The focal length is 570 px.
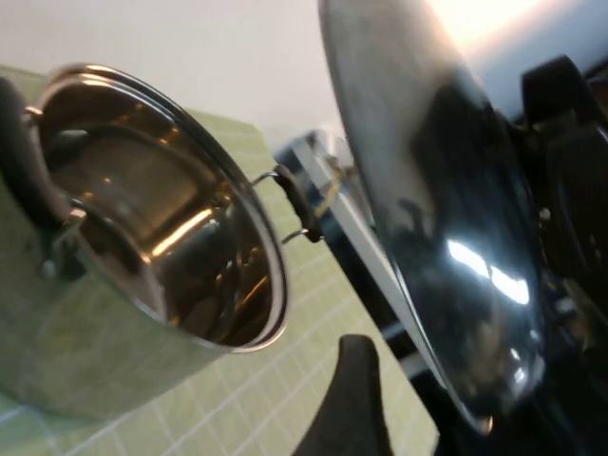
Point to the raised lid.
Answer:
(446, 210)

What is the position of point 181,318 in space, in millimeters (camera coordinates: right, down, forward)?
(-102, 71, 494)

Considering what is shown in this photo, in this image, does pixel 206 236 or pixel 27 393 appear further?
pixel 206 236

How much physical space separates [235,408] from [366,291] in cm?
60.4

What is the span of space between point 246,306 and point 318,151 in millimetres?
789

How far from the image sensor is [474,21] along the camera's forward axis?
3.411 ft

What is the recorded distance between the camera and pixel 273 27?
27.88 inches

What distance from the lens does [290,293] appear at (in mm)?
487

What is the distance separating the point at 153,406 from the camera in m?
0.45

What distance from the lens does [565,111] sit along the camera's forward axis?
0.901ft

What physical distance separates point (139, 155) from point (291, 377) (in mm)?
296

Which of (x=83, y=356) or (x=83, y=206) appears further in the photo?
(x=83, y=206)

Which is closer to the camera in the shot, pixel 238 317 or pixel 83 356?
pixel 83 356

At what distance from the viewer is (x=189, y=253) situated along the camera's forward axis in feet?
1.70

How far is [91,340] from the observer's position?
308mm

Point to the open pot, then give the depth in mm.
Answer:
[143,218], 513 mm

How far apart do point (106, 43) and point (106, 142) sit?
135 millimetres

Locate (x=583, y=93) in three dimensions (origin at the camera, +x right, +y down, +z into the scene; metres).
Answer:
(0.131, -0.066, 0.268)

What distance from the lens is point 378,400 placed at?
87 mm
